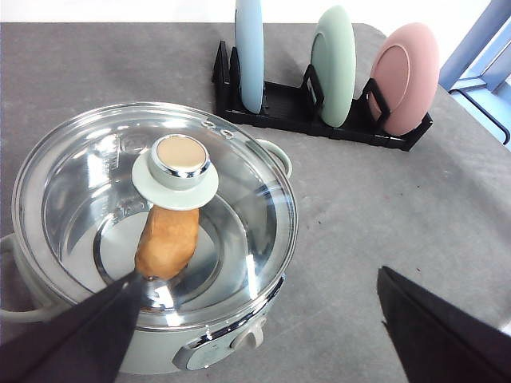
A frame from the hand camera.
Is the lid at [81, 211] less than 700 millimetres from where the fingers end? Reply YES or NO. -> YES.
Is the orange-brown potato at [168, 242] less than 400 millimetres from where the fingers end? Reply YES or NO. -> YES.
